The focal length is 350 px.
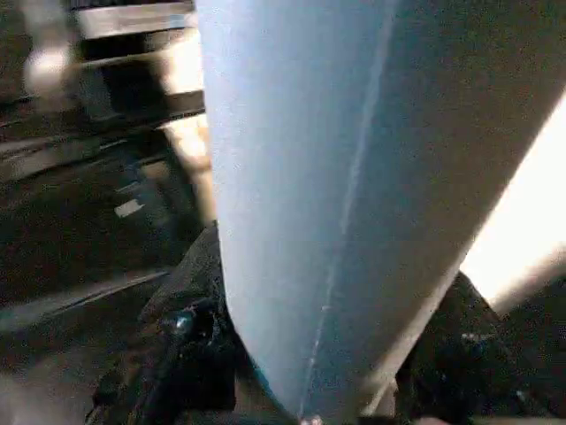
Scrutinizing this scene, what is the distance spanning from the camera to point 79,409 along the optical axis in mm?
157

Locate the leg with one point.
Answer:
[354,177]

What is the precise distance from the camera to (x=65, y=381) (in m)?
0.167

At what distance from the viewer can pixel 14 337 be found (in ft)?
0.603

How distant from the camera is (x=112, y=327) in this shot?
18.9 cm
